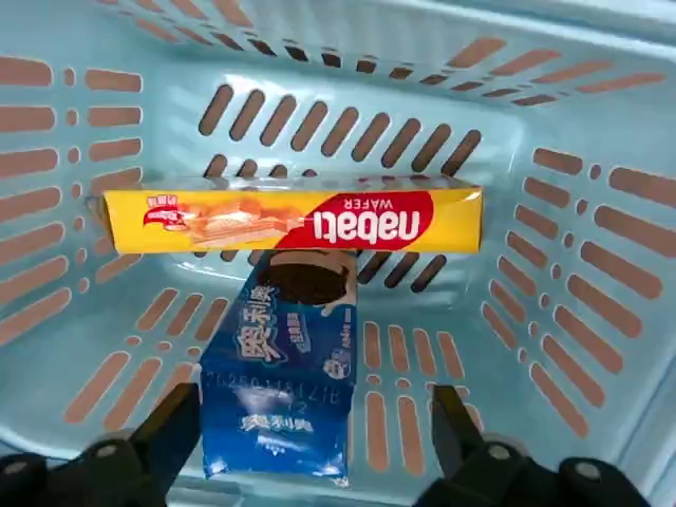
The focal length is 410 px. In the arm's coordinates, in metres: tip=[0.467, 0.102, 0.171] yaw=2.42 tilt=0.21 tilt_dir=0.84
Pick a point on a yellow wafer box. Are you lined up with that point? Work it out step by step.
Yellow wafer box: at (284, 220)
Where the gripper would land: (318, 392)
Error right in the image ≈ -0.020 m
Error up in the image ≈ 0.049 m
Image right, in the arm's axes = (cos(yaw), sin(yaw)) = (cos(2.42), sin(2.42)) = (-0.751, 0.661)
Image up, in the arm's axes = (-sin(yaw), cos(yaw)) = (-0.661, -0.751)
Move = error right · image right + error up · image up = -0.020 · (-0.751, 0.661) + 0.049 · (-0.661, -0.751) = (-0.017, -0.050) m
Target = tip + move = (0.467, 0.102) + (-0.017, -0.050) = (0.450, 0.052) m
Length of the move = √((-0.017)² + (-0.050)²) = 0.053 m
Lined up (within 0.02 m)? 0.053 ≥ 0.02, so no
